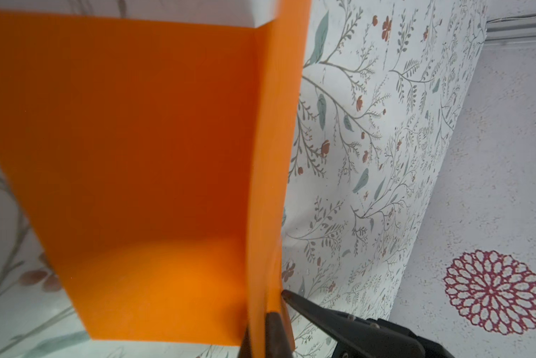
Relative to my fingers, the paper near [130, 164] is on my left.
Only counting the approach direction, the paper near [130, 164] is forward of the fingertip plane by 0.017 metres.
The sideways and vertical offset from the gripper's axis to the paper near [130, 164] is 0.046 metres to the left and 0.058 metres up.
